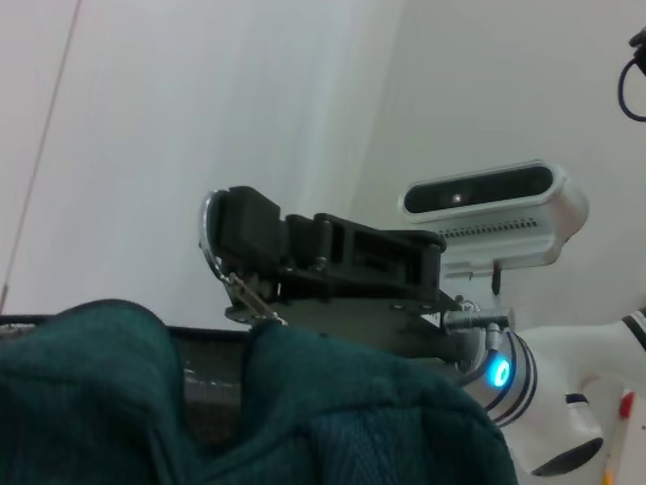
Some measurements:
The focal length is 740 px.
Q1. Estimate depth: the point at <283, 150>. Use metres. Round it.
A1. It's roughly 1.10 metres from the lens.

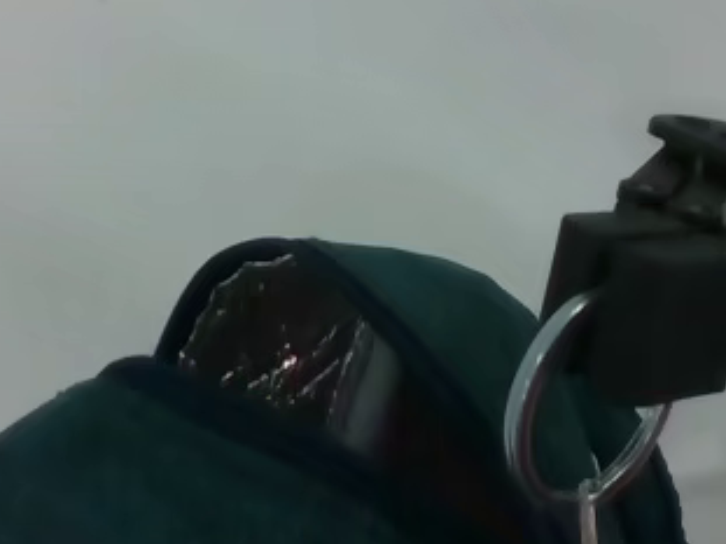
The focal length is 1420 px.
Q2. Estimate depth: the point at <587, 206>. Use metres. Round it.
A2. It's roughly 0.55 metres from the lens.

